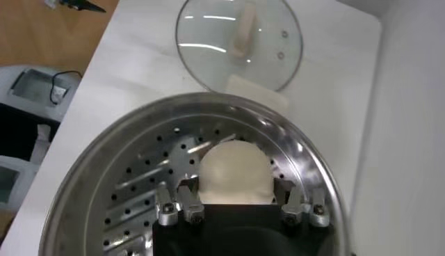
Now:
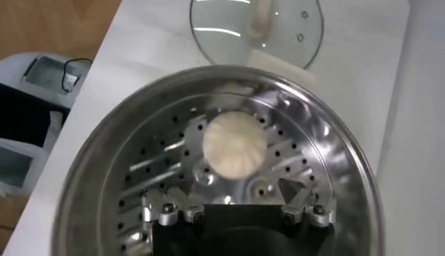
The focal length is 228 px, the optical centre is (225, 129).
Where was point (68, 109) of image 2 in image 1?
[57, 122]
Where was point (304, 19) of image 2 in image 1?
[284, 39]
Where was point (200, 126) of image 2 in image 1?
[183, 146]
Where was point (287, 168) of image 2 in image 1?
hidden
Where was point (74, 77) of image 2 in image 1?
[63, 89]
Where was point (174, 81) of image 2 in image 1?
[157, 107]
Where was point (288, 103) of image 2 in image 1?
[265, 124]
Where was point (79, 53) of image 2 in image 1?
[67, 65]
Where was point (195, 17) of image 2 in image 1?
[181, 36]
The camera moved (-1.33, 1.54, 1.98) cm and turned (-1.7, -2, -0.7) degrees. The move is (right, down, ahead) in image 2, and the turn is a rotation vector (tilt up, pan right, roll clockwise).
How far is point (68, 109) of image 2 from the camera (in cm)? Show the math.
Match in image 1: (57, 122)
Lens distortion: small
Corrected for the turn = (57, 122) rotated by (1.7, 2, 0.7) degrees = (69, 114)
Parallax in y = 114 - 109 = 5 px, too small to triangulate
Estimated depth: about 88.7 cm
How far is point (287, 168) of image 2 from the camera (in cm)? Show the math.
Match in image 1: hidden, so can't triangulate
Estimated depth: about 29.0 cm
